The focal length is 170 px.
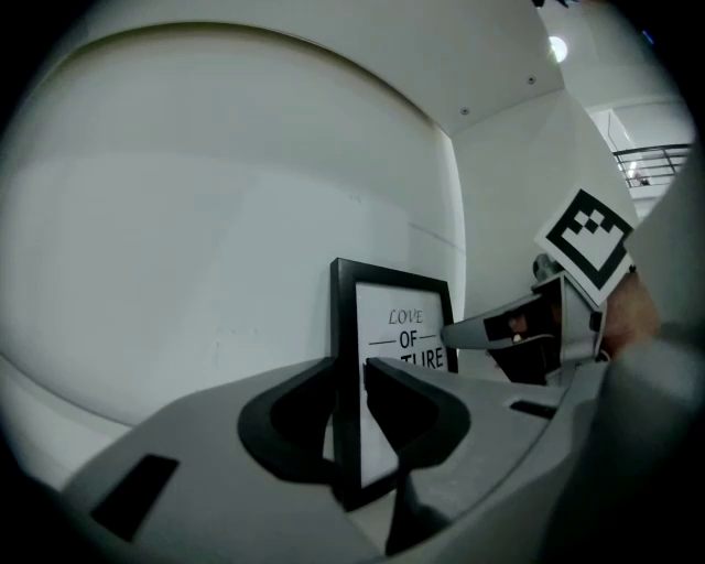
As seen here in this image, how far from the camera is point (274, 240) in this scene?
0.342 feet

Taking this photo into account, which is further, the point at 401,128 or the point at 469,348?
the point at 401,128

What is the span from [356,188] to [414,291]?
0.350ft

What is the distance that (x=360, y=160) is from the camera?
0.471ft

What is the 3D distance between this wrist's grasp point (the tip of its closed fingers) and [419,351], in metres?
0.06

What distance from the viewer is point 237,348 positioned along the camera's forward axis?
0.288 feet

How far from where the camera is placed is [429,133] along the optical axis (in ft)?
0.71

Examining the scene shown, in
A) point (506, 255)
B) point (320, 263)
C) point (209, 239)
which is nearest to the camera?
point (209, 239)

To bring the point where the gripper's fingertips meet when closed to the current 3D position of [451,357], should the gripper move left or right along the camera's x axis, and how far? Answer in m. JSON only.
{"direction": "right", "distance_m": 0.092}

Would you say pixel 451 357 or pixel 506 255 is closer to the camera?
pixel 451 357

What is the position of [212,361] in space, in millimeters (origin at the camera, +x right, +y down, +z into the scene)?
(-86, 50, 79)

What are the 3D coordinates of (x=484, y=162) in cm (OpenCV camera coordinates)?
(20.7, -18.5, 18.7)

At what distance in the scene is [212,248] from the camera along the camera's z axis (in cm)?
8.4

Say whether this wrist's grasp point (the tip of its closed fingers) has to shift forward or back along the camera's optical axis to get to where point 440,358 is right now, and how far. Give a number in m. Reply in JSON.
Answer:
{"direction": "forward", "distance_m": 0.030}

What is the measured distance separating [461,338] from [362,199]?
0.16 m

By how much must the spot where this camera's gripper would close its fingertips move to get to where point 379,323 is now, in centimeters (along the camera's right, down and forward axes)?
(1.4, -2.0, 1.6)

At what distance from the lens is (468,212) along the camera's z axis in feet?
0.71

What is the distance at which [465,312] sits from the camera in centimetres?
21.4

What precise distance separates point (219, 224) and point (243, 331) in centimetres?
6.9

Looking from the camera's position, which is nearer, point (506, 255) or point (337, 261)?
point (337, 261)

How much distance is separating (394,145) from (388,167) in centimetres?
4.5

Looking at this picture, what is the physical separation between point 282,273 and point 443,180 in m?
0.27

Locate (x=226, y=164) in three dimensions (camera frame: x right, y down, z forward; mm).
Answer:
(-87, -80, 86)

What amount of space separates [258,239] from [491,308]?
26.8 cm

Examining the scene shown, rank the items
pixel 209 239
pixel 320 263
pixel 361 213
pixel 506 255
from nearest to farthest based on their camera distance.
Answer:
pixel 209 239
pixel 320 263
pixel 361 213
pixel 506 255

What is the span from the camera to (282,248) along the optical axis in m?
0.11

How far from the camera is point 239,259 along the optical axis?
0.09 meters
